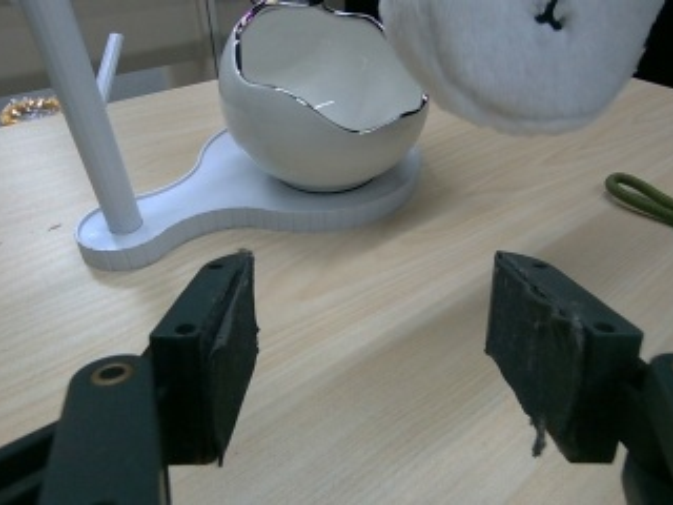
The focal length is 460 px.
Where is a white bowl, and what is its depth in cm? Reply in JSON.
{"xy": [331, 125], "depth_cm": 24.4}
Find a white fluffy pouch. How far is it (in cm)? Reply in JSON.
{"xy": [524, 64], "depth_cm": 18.2}
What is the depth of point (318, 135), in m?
0.247
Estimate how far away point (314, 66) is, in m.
0.321
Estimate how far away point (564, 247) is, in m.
0.281
